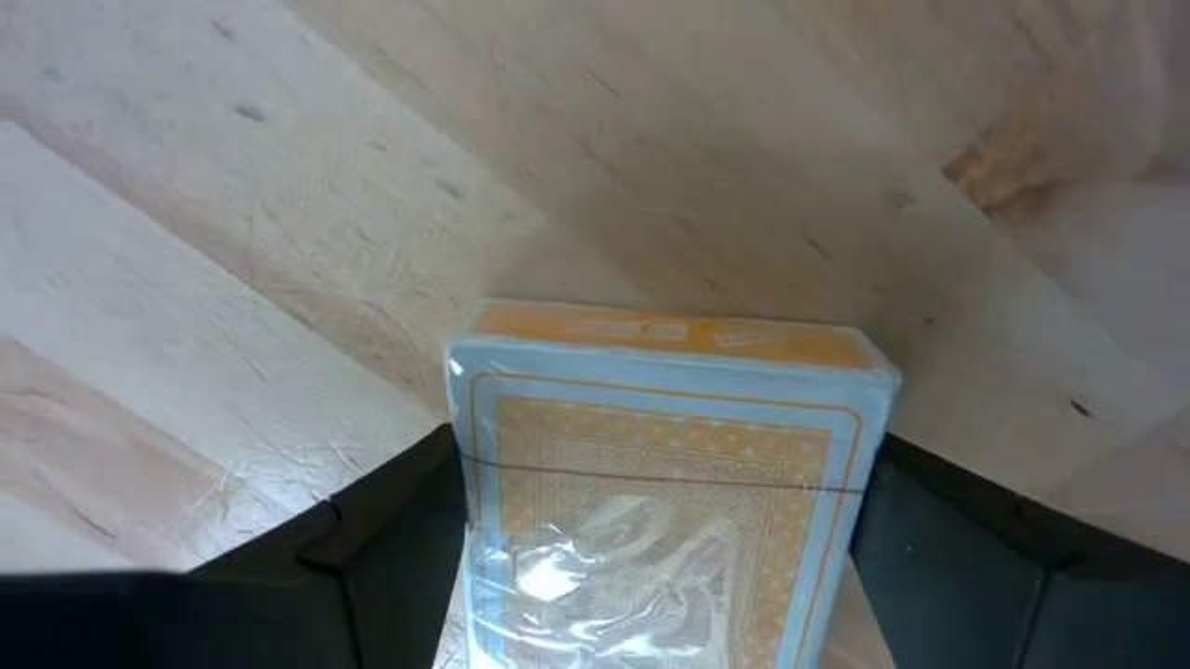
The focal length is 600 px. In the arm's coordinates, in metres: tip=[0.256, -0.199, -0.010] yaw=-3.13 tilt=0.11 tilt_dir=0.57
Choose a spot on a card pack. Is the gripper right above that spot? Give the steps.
Card pack: pixel (661, 419)
Where the gripper would land: (655, 444)
Offset right in the image ≈ 0.001 m
Offset up in the image ≈ 0.014 m
Image right, in the arm's axes = (cos(yaw), sin(yaw)) = (cos(-3.13), sin(-3.13)) = (-1.000, -0.012)
Image up, in the arm's axes = (-sin(yaw), cos(yaw)) = (0.012, -1.000)
Move = offset right × image right + offset up × image up = 0.001 × (-1.000, -0.012) + 0.014 × (0.012, -1.000) = (-0.001, -0.014) m
New position = tip + move = (0.256, -0.199) + (-0.001, -0.014) = (0.255, -0.213) m
Distance to move = √((-0.001)² + (-0.014)²) = 0.014 m
Lined up (within 0.02 m)? 0.014 < 0.02, so yes
